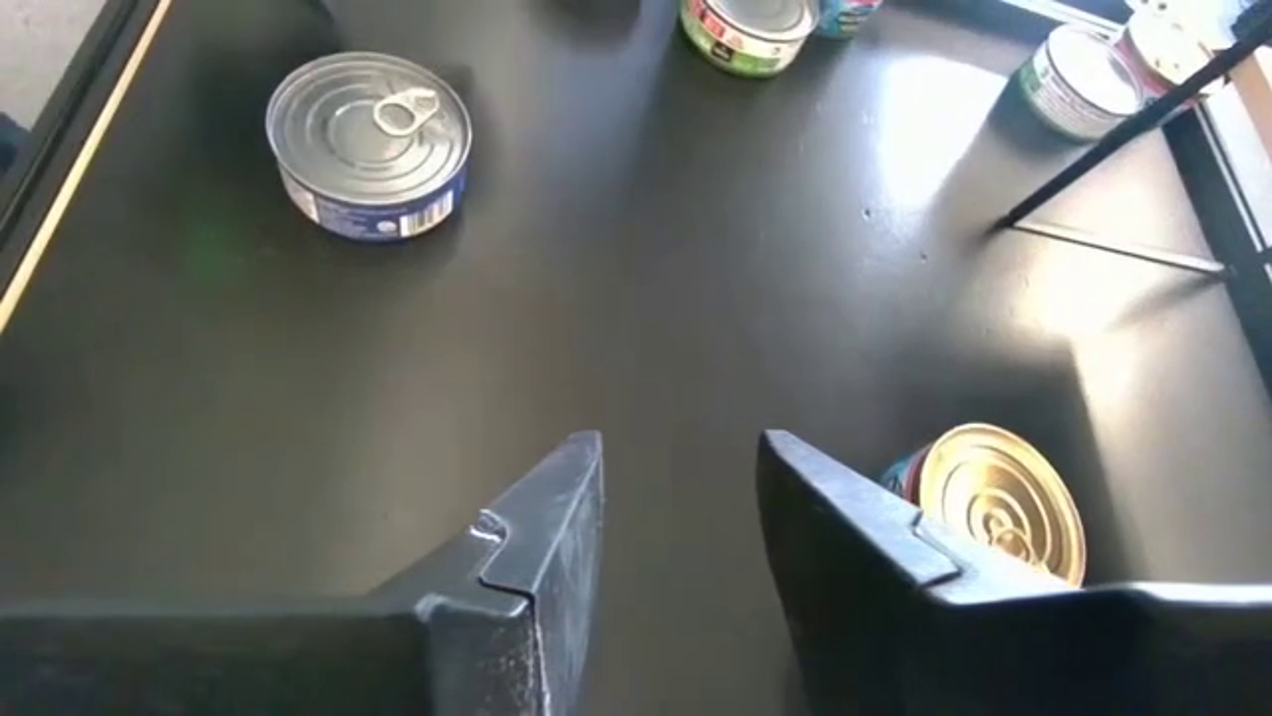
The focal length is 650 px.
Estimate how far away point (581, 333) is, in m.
0.32
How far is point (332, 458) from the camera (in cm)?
26.5
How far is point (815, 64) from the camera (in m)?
0.45
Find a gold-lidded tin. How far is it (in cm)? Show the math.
Pixel: (996, 496)
Edge pixels: (920, 451), (1081, 529)
Apparent span = sqrt((1081 - 920)**2 + (529 - 451)**2) = 179 px
Physical span ~ 8.5 cm
Distance from the camera = focal length * physical span / apparent span = 650 * 8.5 / 179 = 30.9 cm
